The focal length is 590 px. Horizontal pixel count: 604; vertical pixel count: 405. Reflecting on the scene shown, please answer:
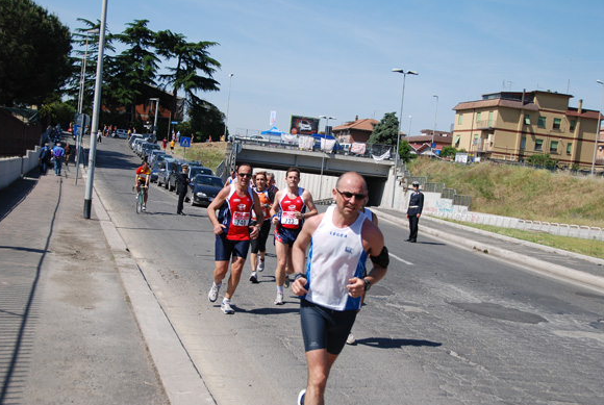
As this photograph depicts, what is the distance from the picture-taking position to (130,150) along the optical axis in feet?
219

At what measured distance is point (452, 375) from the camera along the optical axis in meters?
5.60

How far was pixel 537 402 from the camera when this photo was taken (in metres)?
5.03

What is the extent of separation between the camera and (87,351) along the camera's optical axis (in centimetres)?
521

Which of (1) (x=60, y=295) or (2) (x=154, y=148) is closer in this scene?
(1) (x=60, y=295)

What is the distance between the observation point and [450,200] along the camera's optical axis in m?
36.0

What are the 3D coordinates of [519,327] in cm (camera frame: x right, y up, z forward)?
(296, -170, 801)

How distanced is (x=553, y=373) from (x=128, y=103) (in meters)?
73.2

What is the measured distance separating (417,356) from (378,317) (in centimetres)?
172

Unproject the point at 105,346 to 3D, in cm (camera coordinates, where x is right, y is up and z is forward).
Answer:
(-181, -132, 540)

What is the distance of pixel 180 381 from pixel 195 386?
0.15 m

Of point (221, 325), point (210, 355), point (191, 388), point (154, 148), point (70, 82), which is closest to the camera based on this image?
point (191, 388)

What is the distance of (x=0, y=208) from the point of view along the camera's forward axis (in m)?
15.3

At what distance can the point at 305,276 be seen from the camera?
4.13 m

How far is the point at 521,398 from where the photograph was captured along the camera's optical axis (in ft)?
16.7

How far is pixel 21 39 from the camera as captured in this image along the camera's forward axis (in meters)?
45.2

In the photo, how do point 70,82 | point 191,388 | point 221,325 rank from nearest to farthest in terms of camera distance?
point 191,388, point 221,325, point 70,82

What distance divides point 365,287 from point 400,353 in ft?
8.36

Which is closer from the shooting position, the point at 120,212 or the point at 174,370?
the point at 174,370

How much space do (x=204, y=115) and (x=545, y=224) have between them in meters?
50.2

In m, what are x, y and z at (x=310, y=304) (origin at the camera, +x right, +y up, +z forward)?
(0.06, -0.70, 4.03)

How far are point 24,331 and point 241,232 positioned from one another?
2645 millimetres

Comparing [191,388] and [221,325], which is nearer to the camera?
[191,388]
